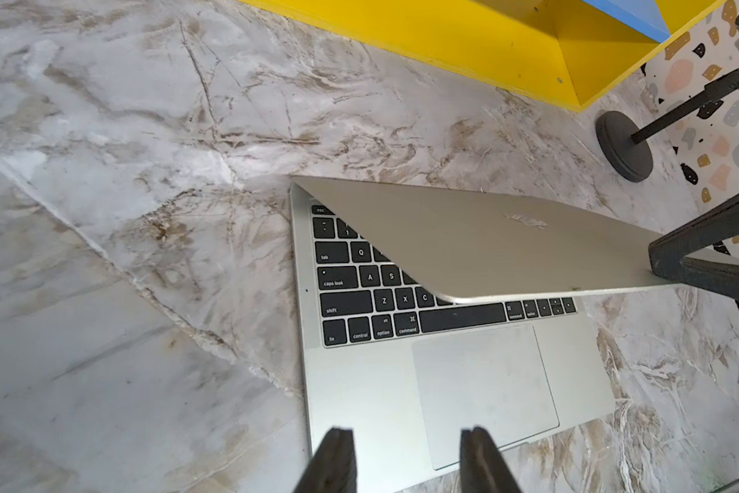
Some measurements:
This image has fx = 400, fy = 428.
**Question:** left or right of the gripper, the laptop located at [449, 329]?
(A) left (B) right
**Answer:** B

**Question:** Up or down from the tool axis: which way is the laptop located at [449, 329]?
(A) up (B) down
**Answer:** B

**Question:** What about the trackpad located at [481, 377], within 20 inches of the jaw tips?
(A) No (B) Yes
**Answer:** B

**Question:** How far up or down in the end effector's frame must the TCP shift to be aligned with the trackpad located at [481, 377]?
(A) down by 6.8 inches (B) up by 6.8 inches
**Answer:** A

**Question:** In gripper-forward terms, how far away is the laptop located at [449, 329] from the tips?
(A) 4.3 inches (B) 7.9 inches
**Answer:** B

